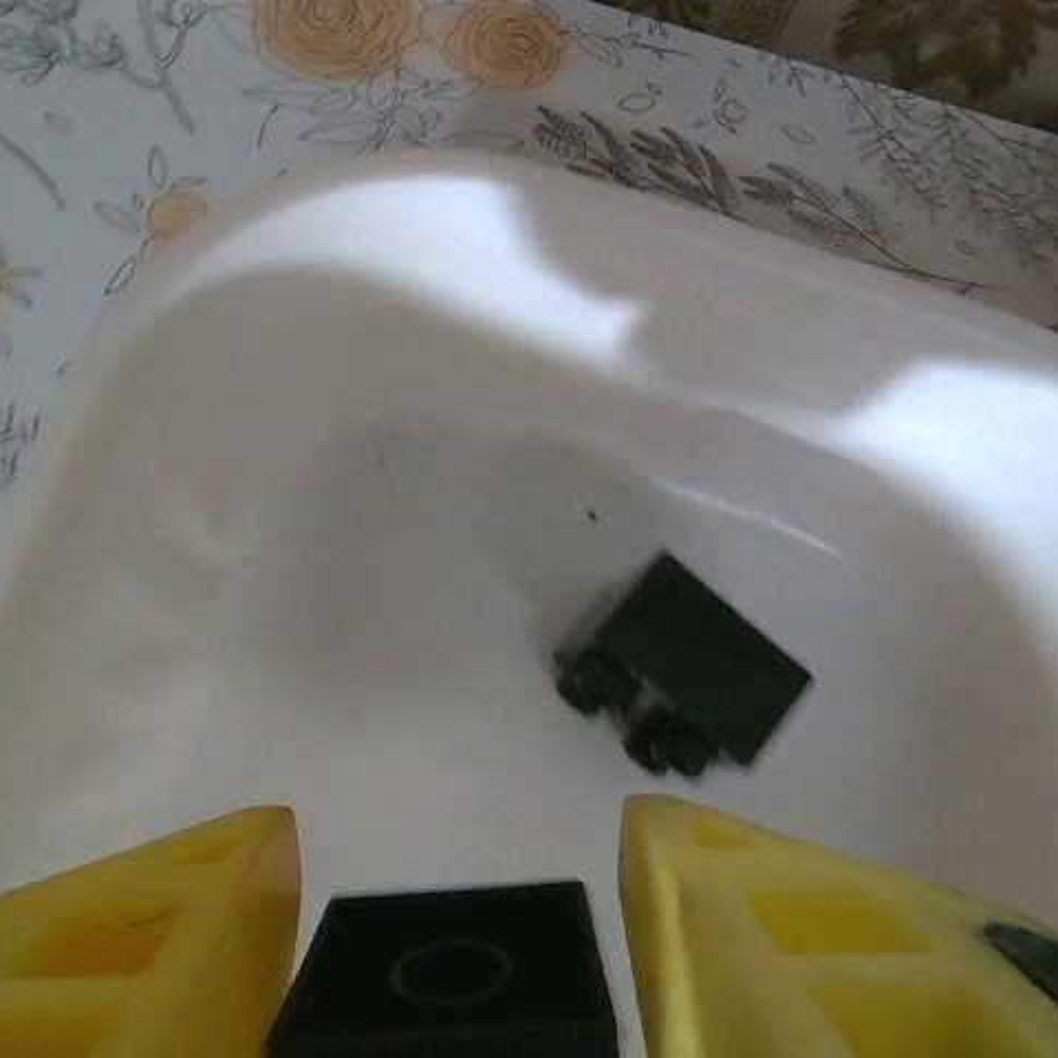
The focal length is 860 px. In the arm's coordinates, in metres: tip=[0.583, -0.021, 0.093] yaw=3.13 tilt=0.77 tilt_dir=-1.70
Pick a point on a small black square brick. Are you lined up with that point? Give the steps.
Small black square brick: at (450, 992)
Going straight down, the gripper lands at: (419, 831)
Error right in the image ≈ -0.003 m
Error up in the image ≈ -0.011 m
Image right, in the arm's axes = (cos(yaw), sin(yaw)) = (cos(3.13), sin(3.13)) = (-1.000, 0.012)
Image up, in the arm's axes = (-sin(yaw), cos(yaw)) = (-0.012, -1.000)
Move = error right × image right + error up × image up = -0.003 × (-1.000, 0.012) + (-0.011) × (-0.012, -1.000) = (0.003, 0.011) m
Target = tip + move = (0.583, -0.021) + (0.003, 0.011) = (0.586, -0.010) m
Length of the move = √(0.003² + 0.011²) = 0.011 m
Lined up (within 0.02 m)? 0.011 < 0.02, so yes
